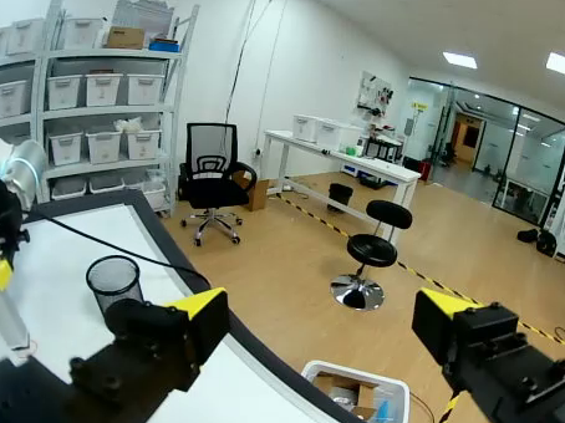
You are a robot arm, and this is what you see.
<question>Do you think the spot at pixel [273, 402] or the spot at pixel [156, 64] is closer to the camera? Answer in a sentence.</question>
<answer>The spot at pixel [273, 402] is nearer the lens.</answer>
<question>In this picture, how far from the camera is the spot at pixel [320, 306]? Tell me briefly.</question>
<answer>1.54 meters.</answer>
<question>Based on this photo, what's the distance between the spot at pixel [320, 306] and the spot at pixel [168, 204]? Answer in a sentence.</question>
<answer>My estimate is 1.59 meters.</answer>
<question>Give the depth of the spot at pixel [265, 152] relative to the camera. Answer in a sentence.</question>
<answer>Its depth is about 2.97 meters.</answer>
<question>How far away does the spot at pixel [275, 1] sit from the point where this was shot? Tell me briefly.</question>
<answer>2.37 meters.</answer>
<question>Guess how far the spot at pixel [168, 204] is from the lens. Tell me briefly.</question>
<answer>Approximately 2.24 meters.</answer>
